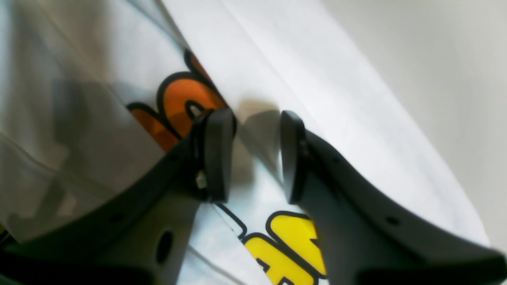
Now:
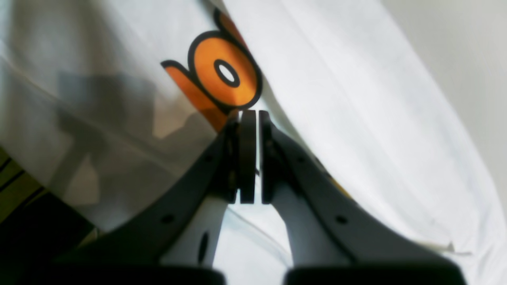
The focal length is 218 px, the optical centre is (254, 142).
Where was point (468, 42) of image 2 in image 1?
[451, 77]
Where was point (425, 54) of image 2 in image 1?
[408, 89]
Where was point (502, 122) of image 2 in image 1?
[489, 156]
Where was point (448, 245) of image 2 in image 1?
hidden
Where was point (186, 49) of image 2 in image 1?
[155, 91]
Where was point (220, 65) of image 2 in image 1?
[191, 106]
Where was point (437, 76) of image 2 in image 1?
[421, 111]
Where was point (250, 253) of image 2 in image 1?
out of view
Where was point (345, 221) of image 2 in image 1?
on the gripper
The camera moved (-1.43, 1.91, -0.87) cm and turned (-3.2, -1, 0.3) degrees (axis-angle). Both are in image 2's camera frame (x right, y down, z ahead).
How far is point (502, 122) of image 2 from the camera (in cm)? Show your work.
Match in image 1: (489, 156)
Lens distortion: too large to triangulate
Estimated depth: about 19.3 cm
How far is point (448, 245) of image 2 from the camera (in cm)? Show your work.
Match in image 1: hidden, so can't triangulate
Estimated depth: about 21.3 cm
